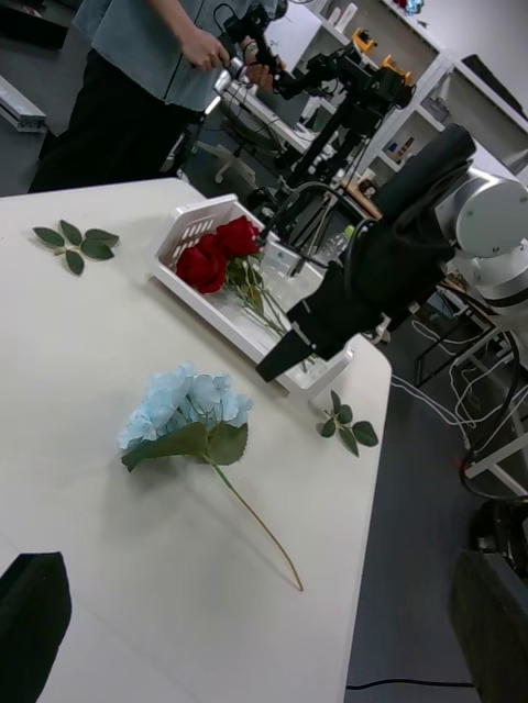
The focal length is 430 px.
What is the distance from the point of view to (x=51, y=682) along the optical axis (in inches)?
12.12

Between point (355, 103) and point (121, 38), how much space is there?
0.661 metres

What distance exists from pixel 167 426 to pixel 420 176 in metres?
0.345

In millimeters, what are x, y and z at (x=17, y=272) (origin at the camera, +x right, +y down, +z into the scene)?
(-314, -101, 550)

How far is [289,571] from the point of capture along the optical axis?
49.4 centimetres

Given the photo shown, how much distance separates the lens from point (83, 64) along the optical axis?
3524 millimetres

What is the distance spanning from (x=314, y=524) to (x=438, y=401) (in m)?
2.837

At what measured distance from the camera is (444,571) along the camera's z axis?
187.6 centimetres

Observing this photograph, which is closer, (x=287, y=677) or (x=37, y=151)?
(x=287, y=677)

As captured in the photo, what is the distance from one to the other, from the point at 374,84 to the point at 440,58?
4.593 meters

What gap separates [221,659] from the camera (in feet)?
1.268

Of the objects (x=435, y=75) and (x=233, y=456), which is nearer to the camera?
(x=233, y=456)

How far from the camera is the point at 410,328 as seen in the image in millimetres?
3928

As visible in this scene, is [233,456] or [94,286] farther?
[94,286]

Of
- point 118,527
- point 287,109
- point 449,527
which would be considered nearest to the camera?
point 118,527

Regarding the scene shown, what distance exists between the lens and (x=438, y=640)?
1.592 m

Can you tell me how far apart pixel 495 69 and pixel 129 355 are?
5.438m

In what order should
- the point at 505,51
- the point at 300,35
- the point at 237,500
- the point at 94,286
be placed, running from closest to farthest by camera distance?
the point at 237,500 < the point at 94,286 < the point at 300,35 < the point at 505,51

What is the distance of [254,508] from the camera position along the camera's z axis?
0.526 meters

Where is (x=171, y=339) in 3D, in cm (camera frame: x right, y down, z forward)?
(-13.5, -1.8, 64.7)

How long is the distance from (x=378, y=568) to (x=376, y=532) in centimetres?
16.4

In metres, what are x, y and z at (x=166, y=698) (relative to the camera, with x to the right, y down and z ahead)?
(-0.076, 0.279, 0.342)

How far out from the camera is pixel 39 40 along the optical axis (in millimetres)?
3180
